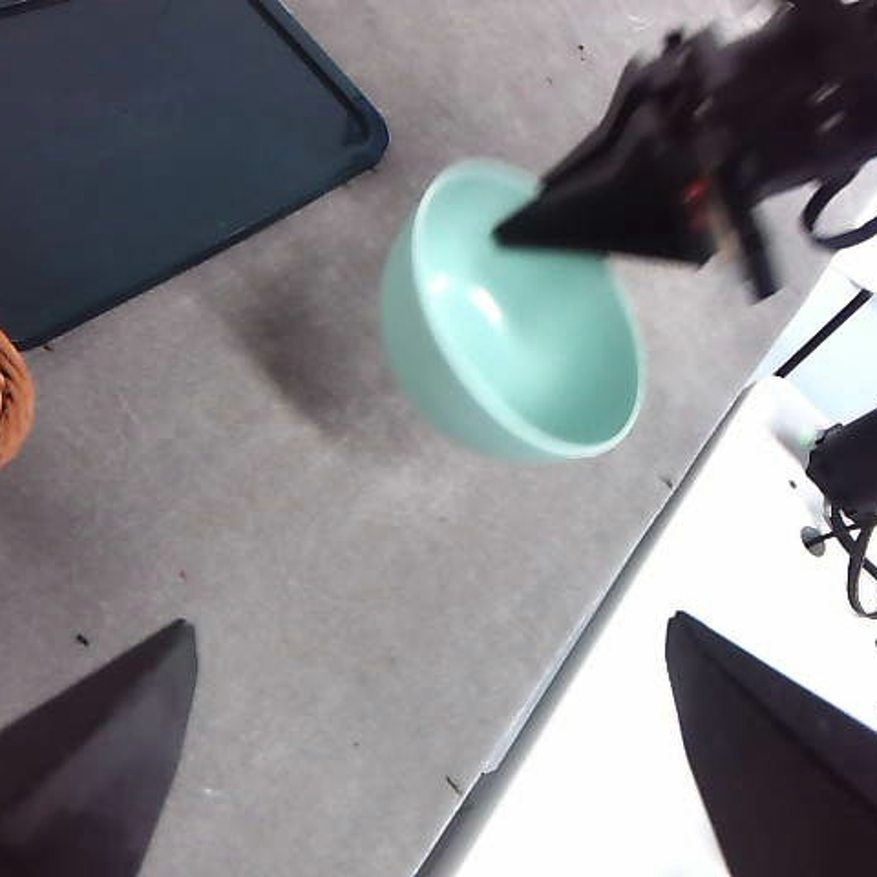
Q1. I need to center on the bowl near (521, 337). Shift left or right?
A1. Horizontally, the bowl near (521, 337) is offset from the gripper to the right.

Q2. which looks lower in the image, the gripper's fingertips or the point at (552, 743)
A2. The point at (552, 743) is lower in the image.

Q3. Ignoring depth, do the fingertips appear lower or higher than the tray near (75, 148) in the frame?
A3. In the frame, the fingertips appear lower than the tray near (75, 148).

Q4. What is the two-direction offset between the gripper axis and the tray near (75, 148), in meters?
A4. The in-plane displacement from the gripper axis to the tray near (75, 148) amounts to 0.167 meters to the left and 0.062 meters up.

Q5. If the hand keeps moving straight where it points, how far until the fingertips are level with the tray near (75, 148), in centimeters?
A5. Projected onto the approach axis, the distance from the fingertips to the tray near (75, 148) comes to 30.5 centimeters.

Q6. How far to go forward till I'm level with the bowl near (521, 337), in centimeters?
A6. The along-axis distance from the fingertips to the bowl near (521, 337) works out to 28.2 centimeters.

